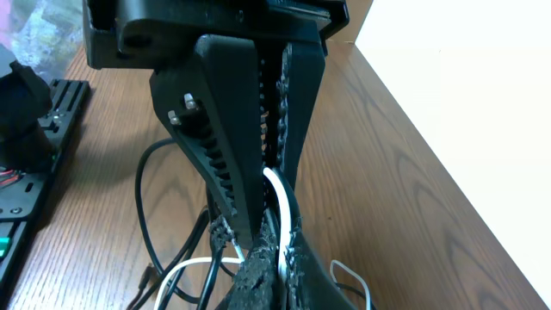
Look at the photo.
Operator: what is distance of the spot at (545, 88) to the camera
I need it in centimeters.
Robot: 44.2 cm.
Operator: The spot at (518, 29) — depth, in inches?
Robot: 18.8 in.
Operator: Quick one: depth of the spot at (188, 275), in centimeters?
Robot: 36.1 cm.
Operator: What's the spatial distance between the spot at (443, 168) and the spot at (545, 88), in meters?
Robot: 0.224 m.
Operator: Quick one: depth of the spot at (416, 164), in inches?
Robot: 23.6 in.
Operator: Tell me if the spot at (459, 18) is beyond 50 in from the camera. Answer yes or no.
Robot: No.
